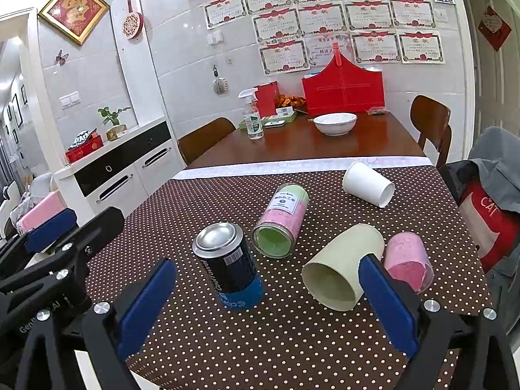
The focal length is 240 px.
[INFO] the pink-and-green jar - width: 6.3 cm
[INFO] the dark can/the white bowl farther from lens: the white bowl
[INFO] the pink cup at (408, 258) / the white bowl at (335, 124) distance: 63.9 cm
[INFO] depth order the cream cup at (344, 266) vs the white paper cup at (368, 184) - farther: the white paper cup
[INFO] the pink-and-green jar or the pink cup at (408, 258) in front: the pink cup
